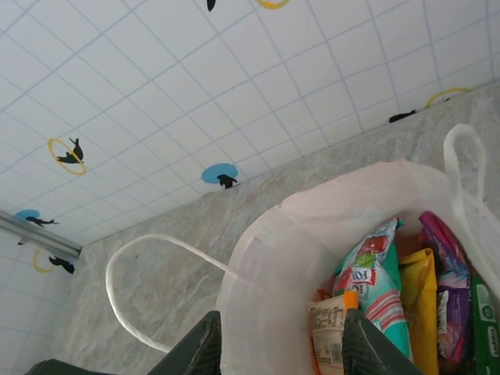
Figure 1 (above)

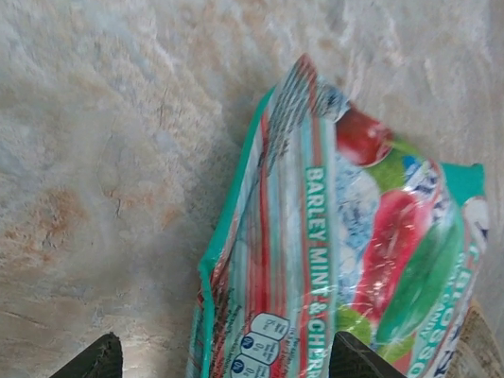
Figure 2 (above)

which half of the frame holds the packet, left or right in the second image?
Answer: right
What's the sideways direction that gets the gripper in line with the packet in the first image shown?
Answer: right
